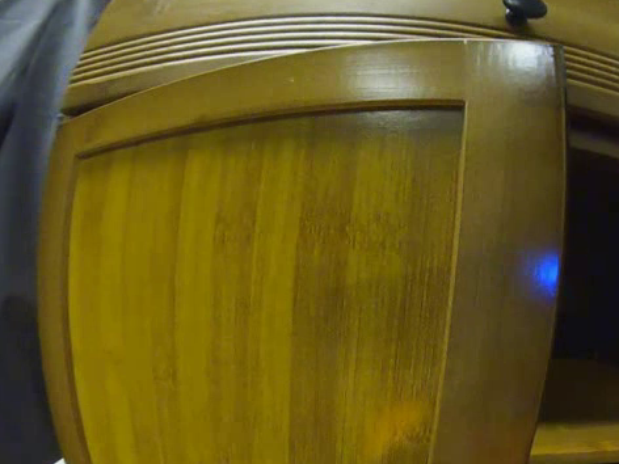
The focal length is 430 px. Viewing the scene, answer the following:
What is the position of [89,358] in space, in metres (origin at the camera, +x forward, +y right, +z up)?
(0.197, -0.122, -0.068)

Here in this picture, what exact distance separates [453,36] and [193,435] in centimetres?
26.1

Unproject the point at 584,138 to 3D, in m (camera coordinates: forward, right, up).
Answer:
(0.190, 0.143, 0.068)

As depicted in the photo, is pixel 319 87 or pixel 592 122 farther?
pixel 592 122

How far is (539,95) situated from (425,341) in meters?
0.11

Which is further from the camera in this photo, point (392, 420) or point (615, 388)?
point (615, 388)

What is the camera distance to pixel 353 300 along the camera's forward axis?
145 mm

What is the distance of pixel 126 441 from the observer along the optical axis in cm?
18.4

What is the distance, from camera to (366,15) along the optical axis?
20.6cm

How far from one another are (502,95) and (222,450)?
0.20 m

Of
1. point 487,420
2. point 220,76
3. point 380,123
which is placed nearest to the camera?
point 487,420

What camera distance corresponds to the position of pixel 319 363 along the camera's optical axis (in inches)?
5.77

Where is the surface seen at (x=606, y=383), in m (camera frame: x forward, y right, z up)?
(0.304, 0.286, -0.152)

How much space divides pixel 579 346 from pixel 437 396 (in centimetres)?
40.8

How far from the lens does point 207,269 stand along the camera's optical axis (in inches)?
6.68

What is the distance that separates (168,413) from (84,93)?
0.719ft

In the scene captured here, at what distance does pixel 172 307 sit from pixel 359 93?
0.12 meters

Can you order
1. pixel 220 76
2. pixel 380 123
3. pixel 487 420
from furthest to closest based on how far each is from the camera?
pixel 220 76
pixel 380 123
pixel 487 420

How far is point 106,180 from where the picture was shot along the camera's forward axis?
20.2 cm

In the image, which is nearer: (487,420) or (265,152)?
(487,420)

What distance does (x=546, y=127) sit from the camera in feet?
0.40

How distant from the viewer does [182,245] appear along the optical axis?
176 millimetres

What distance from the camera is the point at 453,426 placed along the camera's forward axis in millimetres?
118
